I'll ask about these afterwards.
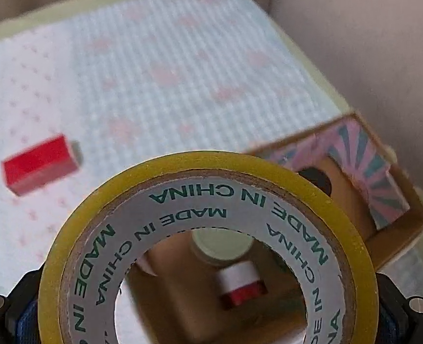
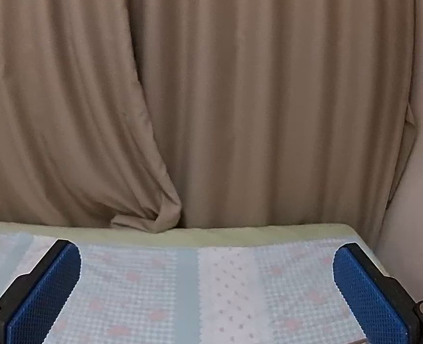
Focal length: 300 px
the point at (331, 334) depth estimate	680 millimeters.
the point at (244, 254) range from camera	971 millimeters.
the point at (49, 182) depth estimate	994 millimeters.
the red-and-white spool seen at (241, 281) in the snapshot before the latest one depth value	302 millimeters.
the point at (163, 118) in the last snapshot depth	928 millimeters.
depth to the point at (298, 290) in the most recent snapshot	829 millimeters.
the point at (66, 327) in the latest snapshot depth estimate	679 millimeters.
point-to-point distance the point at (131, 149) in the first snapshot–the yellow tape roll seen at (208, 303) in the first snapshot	240 millimeters.
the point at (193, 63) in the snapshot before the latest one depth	513 millimeters.
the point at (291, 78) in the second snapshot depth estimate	882 millimeters.
